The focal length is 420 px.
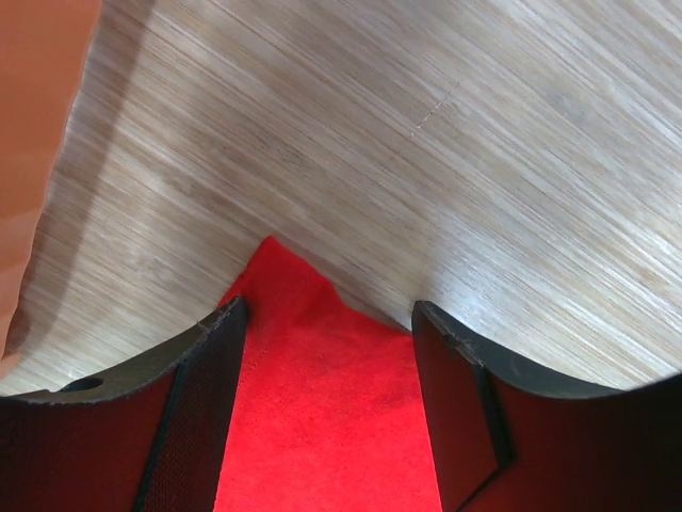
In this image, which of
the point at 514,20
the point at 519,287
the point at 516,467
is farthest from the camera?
the point at 519,287

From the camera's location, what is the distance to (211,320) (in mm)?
119

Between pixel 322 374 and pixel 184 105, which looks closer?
pixel 184 105

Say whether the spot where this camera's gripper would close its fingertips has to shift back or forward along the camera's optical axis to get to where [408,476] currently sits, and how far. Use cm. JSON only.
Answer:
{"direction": "forward", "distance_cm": 2.4}

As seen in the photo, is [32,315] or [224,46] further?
[32,315]

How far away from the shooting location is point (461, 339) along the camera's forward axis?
0.341 ft

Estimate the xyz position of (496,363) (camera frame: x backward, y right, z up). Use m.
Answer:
(-0.088, 0.032, -0.022)

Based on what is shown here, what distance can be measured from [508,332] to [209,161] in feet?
0.402

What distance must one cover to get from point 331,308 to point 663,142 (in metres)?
0.121

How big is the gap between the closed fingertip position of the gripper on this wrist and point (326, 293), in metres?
0.006

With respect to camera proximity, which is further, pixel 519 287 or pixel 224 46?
pixel 519 287

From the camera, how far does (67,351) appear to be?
16.3cm

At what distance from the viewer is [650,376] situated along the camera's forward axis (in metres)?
0.158

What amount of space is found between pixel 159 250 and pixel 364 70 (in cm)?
9.3

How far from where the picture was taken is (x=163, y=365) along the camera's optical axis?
86 mm

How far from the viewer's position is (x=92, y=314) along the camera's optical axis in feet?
0.516

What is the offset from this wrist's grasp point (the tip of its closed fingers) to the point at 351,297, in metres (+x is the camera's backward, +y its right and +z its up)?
(-0.003, 0.007, 0.004)

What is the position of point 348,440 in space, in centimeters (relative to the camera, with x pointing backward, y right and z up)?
(-16.9, 0.3, -7.3)

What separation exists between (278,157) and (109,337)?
0.317ft

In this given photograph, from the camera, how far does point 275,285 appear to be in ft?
0.490

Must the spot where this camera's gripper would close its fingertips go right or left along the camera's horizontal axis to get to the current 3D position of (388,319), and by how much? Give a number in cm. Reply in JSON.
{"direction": "right", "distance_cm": 2.0}

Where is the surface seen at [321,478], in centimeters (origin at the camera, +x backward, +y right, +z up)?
(-17.5, -0.9, -9.3)

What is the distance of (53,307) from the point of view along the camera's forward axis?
0.515 feet

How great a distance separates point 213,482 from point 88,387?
0.169ft

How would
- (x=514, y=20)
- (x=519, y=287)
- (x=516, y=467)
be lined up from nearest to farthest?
(x=516, y=467) → (x=514, y=20) → (x=519, y=287)

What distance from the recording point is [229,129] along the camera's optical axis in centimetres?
13.5

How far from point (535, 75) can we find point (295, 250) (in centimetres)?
9.5
